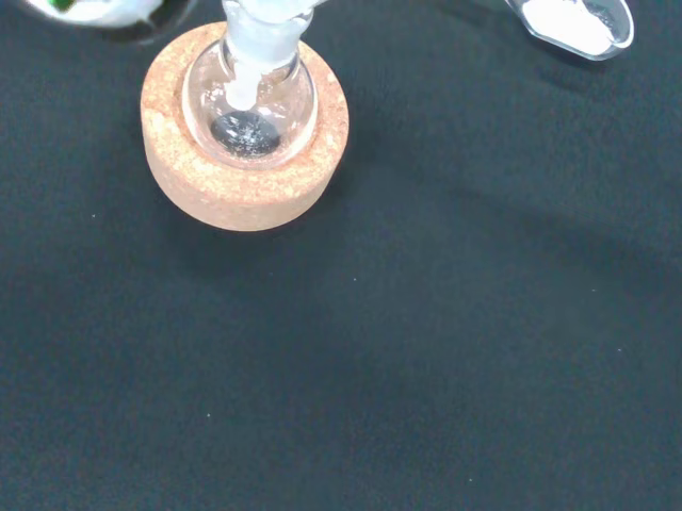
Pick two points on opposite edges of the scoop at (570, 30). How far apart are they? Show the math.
Real span ≈ 5.4 cm
Edges: (526, 30), (634, 30)
Span in the image = 634 - 526 = 108 px
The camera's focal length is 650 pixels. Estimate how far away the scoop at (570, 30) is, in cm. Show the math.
Distance from the camera = focal length * real span / span in the image = 650 * 5.4 / 108 = 32.5 cm
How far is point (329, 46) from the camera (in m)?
0.299
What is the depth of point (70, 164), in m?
0.254
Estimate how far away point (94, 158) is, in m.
0.257
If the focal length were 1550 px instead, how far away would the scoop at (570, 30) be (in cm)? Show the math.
Distance from the camera = focal length * real span / span in the image = 1550 * 5.4 / 108 = 77.5 cm
